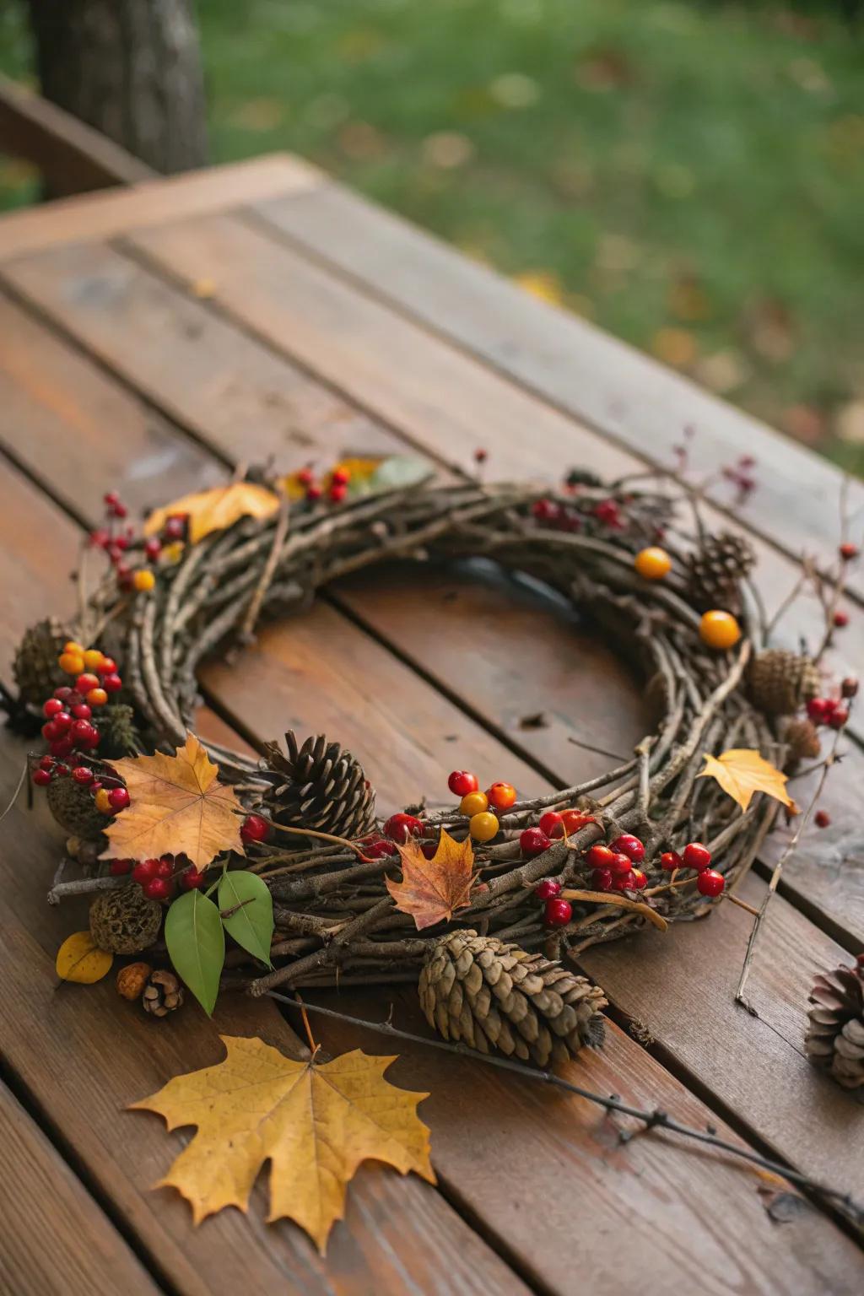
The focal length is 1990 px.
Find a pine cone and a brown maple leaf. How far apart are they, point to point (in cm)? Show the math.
Pine cone: pixel (508, 1000), depth ~ 75.9 cm
Brown maple leaf: pixel (175, 809), depth ~ 80.1 cm
Gap in the image plane ~ 14.9 cm
Depth gap = 80.1 - 75.9 = 4.2 cm
Straight-line distance = sqrt(gap in the image plane**2 + depth gap**2) = sqrt(14.9**2 + 4.2**2) = 15.5 cm
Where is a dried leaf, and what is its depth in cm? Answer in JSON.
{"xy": [288, 1131], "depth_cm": 75.1}
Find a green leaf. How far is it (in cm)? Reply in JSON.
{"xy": [197, 945], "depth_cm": 78.5}
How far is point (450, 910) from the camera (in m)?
0.780
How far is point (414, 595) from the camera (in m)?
1.038
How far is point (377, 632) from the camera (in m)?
1.010
